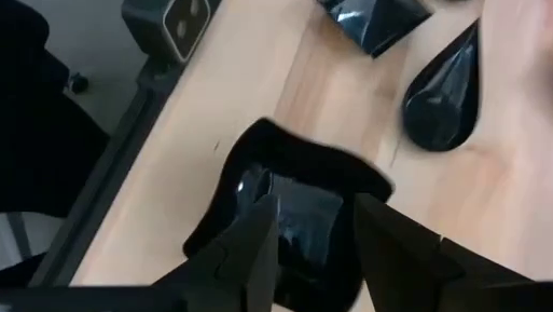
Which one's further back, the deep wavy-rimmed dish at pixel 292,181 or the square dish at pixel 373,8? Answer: the square dish
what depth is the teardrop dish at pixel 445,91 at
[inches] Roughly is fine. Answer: around 9 inches
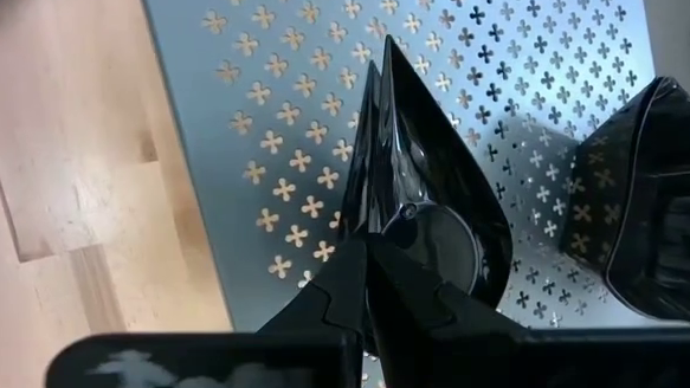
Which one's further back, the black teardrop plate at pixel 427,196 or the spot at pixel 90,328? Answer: the spot at pixel 90,328
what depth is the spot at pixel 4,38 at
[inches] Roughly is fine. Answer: around 9 inches
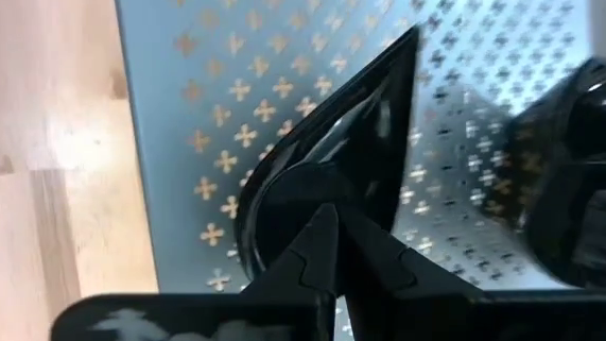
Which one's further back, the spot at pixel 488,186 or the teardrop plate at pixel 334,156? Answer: the spot at pixel 488,186
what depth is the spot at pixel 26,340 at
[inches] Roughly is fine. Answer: around 9 inches
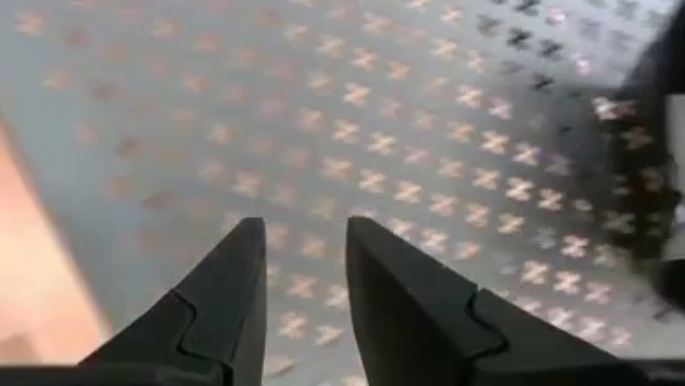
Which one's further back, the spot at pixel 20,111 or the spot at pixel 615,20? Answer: the spot at pixel 615,20
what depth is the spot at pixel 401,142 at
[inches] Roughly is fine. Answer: around 7 inches
